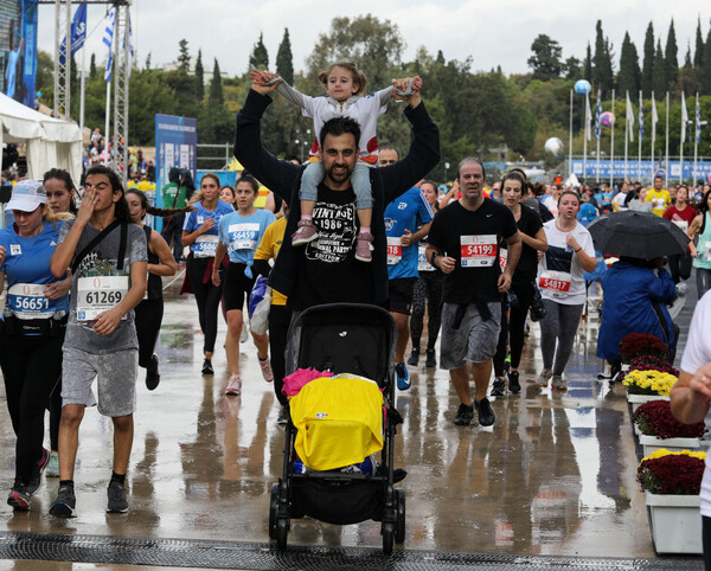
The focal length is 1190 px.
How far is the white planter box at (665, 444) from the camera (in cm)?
708.4
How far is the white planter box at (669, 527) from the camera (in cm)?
587.5
